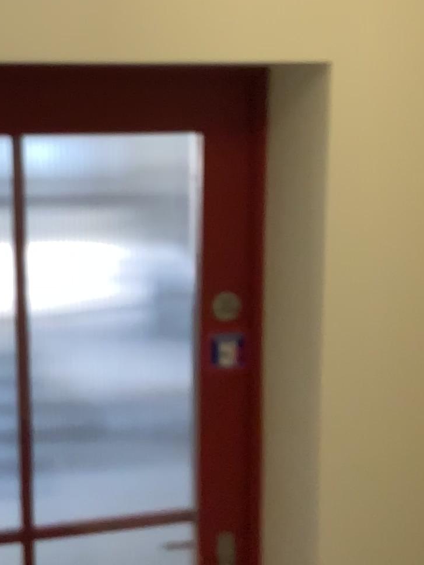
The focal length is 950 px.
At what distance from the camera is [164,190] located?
3390 millimetres

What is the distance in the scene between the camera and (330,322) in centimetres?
175

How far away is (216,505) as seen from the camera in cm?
213

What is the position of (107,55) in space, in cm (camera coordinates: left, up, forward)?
(17, 37, 152)

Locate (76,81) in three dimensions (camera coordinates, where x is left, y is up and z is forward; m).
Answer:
(0.27, 0.40, 1.86)

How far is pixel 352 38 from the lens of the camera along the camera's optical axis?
1632mm

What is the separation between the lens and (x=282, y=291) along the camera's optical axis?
6.35 feet

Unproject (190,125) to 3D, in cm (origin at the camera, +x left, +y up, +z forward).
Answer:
(4, 32, 193)

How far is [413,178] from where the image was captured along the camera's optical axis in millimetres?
1727

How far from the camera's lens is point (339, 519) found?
6.04ft

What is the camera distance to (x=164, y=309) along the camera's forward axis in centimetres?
336

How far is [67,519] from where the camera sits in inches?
86.5

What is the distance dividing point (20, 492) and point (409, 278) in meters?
0.97
